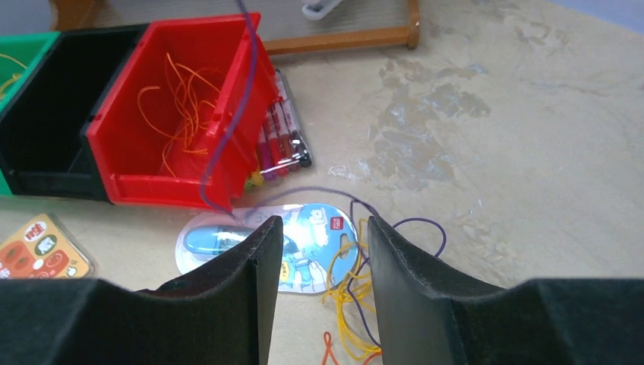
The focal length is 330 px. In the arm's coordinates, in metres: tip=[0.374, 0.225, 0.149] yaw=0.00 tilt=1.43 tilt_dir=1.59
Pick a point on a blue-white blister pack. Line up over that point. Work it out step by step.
Blue-white blister pack: at (318, 227)
Going straight down, the gripper lands at: (353, 291)
Gap right in the picture ≈ -0.029 m
Gap up in the picture ≈ 0.056 m
Picture right, in the arm's axes = (cos(yaw), sin(yaw)) = (cos(0.00), sin(0.00)) = (1.000, 0.000)
Picture up, in the arm's axes = (-sin(yaw), cos(yaw)) = (0.000, 1.000)
Move = gap right * picture right + gap up * picture up = -0.029 * (1.000, 0.000) + 0.056 * (0.000, 1.000) = (-0.029, 0.056) m
New position = tip + move = (0.374, 0.225) + (-0.029, 0.056) = (0.345, 0.281) m
Distance to move = sqrt((-0.029)^2 + 0.056^2) = 0.063 m
Lined up to begin with (within 0.02 m)? 0.063 >= 0.02, so no
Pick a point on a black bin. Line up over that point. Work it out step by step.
Black bin: at (48, 163)
Going straight down, the gripper lands at: (353, 291)
Gap right in the picture ≈ -0.314 m
Gap up in the picture ≈ 0.134 m
Picture right, in the arm's axes = (cos(yaw), sin(yaw)) = (cos(0.00), sin(0.00)) = (1.000, 0.000)
Picture up, in the arm's axes = (-sin(yaw), cos(yaw)) = (0.000, 1.000)
Move = gap right * picture right + gap up * picture up = -0.314 * (1.000, 0.000) + 0.134 * (0.000, 1.000) = (-0.314, 0.134) m
New position = tip + move = (0.374, 0.225) + (-0.314, 0.134) = (0.060, 0.359) m
Distance to move = sqrt((-0.314)^2 + 0.134^2) = 0.341 m
Lined up to begin with (within 0.02 m)? 0.341 >= 0.02, so no
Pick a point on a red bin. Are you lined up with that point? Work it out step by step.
Red bin: at (220, 43)
Going straight down, the gripper lands at: (353, 291)
Gap right in the picture ≈ -0.116 m
Gap up in the picture ≈ 0.227 m
Picture right, in the arm's axes = (cos(yaw), sin(yaw)) = (cos(0.00), sin(0.00)) = (1.000, 0.000)
Picture up, in the arm's axes = (-sin(yaw), cos(yaw)) = (0.000, 1.000)
Move = gap right * picture right + gap up * picture up = -0.116 * (1.000, 0.000) + 0.227 * (0.000, 1.000) = (-0.116, 0.227) m
New position = tip + move = (0.374, 0.225) + (-0.116, 0.227) = (0.258, 0.452) m
Distance to move = sqrt((-0.116)^2 + 0.227^2) = 0.255 m
Lined up (within 0.02 m)? 0.255 >= 0.02, so no
